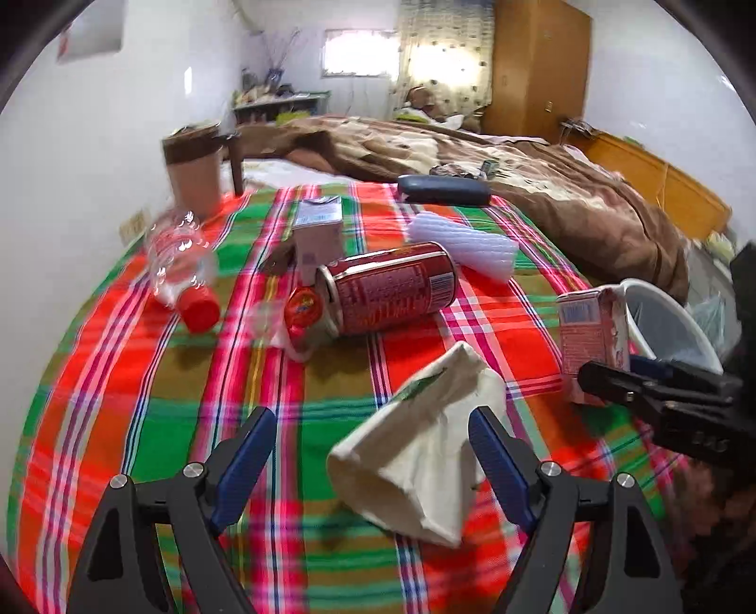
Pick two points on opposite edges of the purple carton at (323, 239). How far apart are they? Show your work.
Real size ≈ 3.7 cm
Endpoints: (292, 242), (343, 238)
Size in pixels = √((343 − 292)² + (242 − 238)²) = 51 px
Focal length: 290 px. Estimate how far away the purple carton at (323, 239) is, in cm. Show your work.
Depth = focal length × real size / size in pixels = 290 × 3.7 / 51 = 21.0 cm
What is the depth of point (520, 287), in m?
0.24
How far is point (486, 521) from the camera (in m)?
0.11
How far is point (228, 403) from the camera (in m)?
0.15
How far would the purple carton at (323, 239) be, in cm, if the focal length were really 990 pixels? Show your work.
Depth = focal length × real size / size in pixels = 990 × 3.7 / 51 = 71.8 cm
